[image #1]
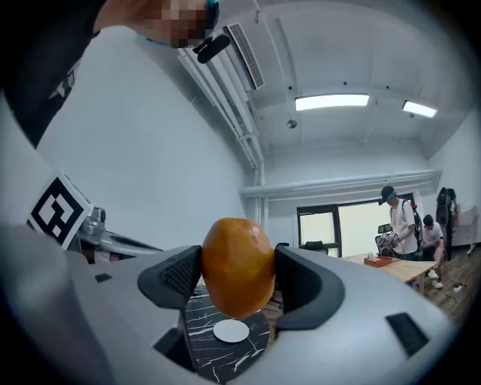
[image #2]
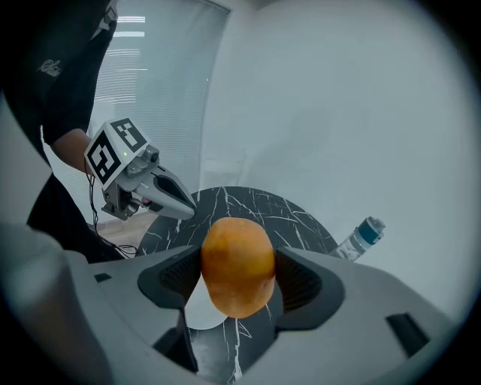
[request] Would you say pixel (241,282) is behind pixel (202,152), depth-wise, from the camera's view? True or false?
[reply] False.
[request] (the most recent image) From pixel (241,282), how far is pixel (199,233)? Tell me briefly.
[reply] Roughly 0.34 meters in a straight line.
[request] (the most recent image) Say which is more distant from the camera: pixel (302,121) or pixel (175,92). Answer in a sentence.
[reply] I'd go with pixel (175,92).
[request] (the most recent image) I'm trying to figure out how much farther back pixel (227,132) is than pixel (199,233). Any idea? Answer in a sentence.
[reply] Pixel (227,132) is farther by 0.69 meters.
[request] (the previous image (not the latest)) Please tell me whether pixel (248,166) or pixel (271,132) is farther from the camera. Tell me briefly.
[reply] pixel (248,166)
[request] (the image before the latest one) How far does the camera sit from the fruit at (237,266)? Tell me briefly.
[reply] Close to 0.07 meters.
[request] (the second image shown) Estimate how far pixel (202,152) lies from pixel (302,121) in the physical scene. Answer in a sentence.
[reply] My estimate is 1.06 meters.
